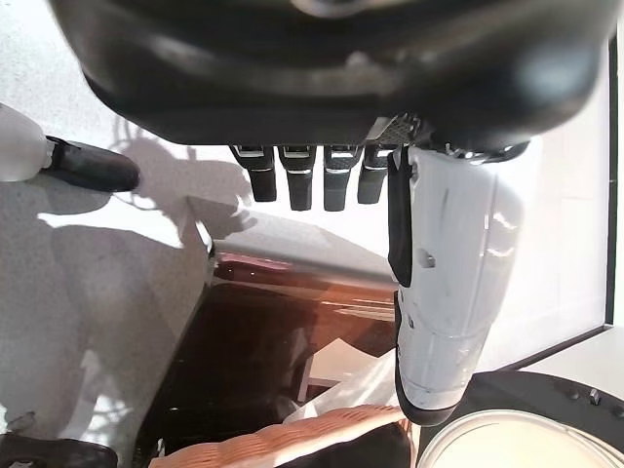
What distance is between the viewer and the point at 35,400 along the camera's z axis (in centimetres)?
47.3

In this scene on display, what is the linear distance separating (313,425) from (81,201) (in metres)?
0.483

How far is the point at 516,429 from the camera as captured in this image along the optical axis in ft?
1.221

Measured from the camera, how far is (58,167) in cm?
43.9

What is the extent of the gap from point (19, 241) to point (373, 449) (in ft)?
1.802

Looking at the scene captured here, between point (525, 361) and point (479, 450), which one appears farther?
point (525, 361)

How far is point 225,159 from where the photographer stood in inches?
23.32

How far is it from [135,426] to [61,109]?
1.728 feet

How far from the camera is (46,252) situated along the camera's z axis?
473mm

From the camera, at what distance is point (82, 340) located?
0.497 metres

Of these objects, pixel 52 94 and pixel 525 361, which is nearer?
pixel 52 94

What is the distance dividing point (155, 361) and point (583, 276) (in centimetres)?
160.0

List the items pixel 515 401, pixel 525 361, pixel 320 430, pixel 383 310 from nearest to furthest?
pixel 320 430 < pixel 383 310 < pixel 515 401 < pixel 525 361

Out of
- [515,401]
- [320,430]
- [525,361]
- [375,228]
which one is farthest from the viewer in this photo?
[525,361]

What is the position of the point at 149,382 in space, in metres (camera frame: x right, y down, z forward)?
(-0.294, 0.265, 0.542)

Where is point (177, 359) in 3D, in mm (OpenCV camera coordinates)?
(-138, 126, 306)

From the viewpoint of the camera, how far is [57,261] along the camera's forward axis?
0.480 m

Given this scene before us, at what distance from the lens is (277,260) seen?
0.267 m

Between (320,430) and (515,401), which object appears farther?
(515,401)

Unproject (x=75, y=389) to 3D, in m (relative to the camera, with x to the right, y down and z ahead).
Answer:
(-0.385, 0.253, 0.495)

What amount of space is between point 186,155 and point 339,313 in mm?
422

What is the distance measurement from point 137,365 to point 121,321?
82 mm

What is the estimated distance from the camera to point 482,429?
0.389 meters
